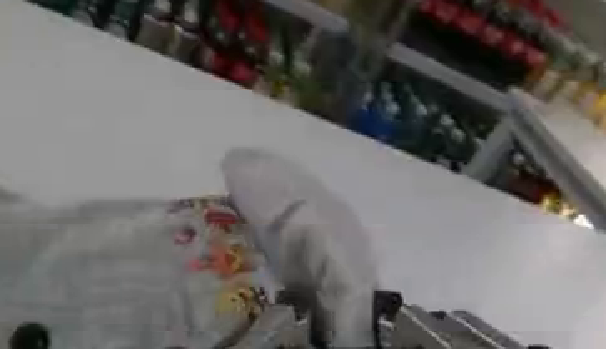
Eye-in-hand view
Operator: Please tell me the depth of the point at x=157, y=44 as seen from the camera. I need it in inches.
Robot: 49.2
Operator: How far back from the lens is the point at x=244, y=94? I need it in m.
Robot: 0.534
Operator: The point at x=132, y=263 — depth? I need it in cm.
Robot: 28.1
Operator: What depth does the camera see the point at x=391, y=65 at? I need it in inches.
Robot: 62.9
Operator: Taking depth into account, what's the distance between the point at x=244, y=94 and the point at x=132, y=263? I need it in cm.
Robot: 28.2
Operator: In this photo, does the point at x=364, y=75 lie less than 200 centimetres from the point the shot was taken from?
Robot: Yep
